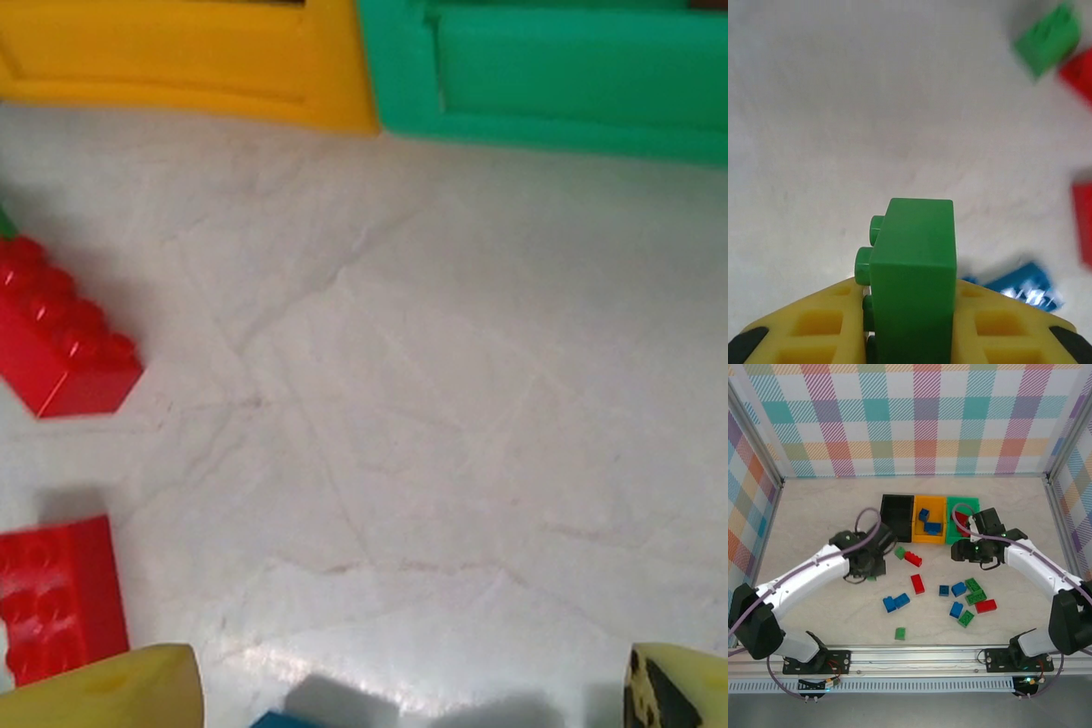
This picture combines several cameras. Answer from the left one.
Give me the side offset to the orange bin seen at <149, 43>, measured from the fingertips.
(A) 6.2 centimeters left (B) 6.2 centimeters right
A
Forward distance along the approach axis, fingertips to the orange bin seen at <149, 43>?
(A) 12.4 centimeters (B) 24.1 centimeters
A
